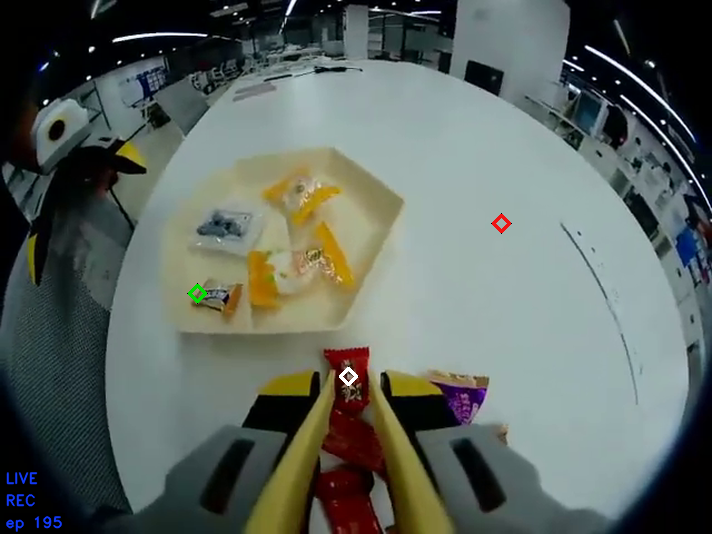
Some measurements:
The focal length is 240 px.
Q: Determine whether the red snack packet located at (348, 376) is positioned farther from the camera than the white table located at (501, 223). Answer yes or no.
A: No.
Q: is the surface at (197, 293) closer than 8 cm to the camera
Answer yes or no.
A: No.
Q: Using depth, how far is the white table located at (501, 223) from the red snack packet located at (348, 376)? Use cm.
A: 22.1 cm.
